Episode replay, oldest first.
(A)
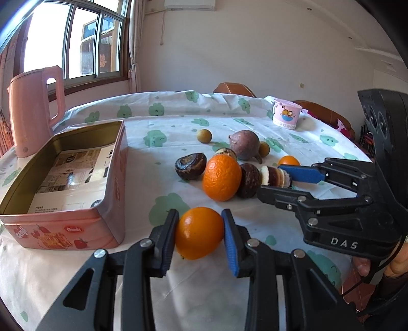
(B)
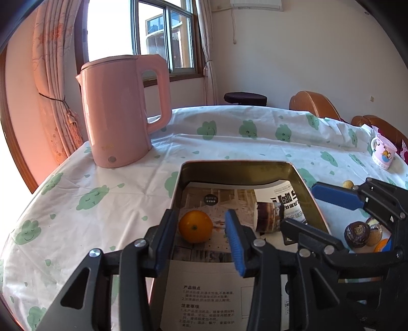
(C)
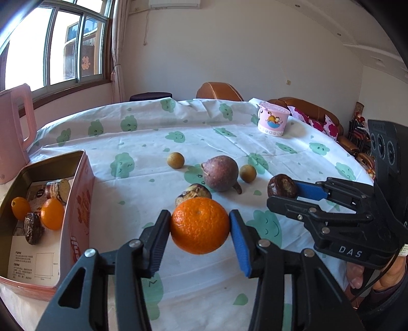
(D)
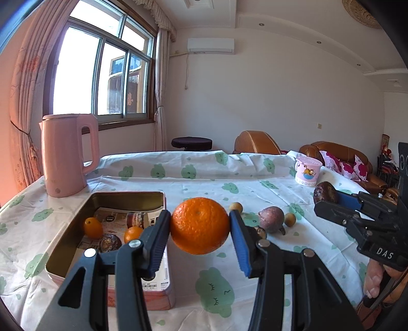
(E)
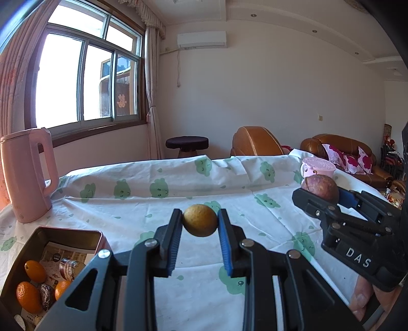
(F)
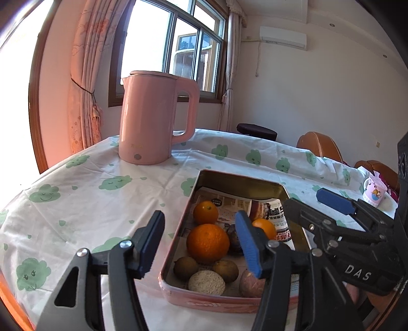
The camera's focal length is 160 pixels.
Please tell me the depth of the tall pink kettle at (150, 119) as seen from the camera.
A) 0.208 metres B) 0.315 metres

B

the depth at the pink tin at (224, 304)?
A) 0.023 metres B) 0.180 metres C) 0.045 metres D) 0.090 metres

D

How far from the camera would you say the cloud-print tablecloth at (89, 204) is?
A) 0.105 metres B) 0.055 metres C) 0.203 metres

C

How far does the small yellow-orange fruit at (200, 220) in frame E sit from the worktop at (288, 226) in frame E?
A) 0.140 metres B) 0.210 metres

B

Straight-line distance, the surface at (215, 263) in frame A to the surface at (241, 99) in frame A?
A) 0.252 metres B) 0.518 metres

B

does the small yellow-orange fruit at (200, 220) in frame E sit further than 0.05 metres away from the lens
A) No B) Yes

B

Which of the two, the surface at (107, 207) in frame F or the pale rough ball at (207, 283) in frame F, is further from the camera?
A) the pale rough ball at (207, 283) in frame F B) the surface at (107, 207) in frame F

B

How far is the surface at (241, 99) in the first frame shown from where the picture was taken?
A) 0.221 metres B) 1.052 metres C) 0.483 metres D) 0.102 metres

C

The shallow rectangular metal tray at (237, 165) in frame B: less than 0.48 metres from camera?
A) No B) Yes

B

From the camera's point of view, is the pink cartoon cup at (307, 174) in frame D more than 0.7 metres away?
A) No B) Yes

A

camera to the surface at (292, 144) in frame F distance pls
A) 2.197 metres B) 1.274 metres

A

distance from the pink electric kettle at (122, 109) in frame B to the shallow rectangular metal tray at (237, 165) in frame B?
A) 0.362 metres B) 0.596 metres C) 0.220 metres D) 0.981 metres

C

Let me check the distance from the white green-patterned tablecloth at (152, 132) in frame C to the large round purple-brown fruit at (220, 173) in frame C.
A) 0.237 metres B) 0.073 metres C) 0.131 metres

A

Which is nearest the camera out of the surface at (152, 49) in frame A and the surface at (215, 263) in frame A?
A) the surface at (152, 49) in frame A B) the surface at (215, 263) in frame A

B

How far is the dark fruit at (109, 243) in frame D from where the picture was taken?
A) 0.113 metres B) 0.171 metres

B

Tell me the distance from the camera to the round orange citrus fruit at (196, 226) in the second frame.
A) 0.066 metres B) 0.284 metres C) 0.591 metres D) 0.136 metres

D

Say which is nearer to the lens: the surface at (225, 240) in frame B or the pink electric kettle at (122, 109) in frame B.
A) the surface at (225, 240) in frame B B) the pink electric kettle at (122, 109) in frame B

A

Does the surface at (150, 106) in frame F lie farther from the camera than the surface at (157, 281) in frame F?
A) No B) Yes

B

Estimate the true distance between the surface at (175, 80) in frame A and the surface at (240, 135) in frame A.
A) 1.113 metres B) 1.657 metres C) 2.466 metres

C

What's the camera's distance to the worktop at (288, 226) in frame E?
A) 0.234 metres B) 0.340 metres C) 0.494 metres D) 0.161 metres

A

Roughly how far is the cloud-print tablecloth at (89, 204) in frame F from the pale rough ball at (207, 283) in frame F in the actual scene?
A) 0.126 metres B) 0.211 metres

B

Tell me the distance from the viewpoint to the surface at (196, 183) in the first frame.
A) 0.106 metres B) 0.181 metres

B

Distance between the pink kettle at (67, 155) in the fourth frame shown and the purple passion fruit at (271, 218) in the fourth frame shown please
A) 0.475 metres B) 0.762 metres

A

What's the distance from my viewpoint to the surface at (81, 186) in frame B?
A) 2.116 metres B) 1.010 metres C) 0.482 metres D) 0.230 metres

D

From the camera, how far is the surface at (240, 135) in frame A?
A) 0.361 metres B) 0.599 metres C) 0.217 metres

C

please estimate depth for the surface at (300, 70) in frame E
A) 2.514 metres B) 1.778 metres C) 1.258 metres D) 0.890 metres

B

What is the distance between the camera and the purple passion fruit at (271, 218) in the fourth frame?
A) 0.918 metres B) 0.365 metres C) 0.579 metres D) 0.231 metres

D

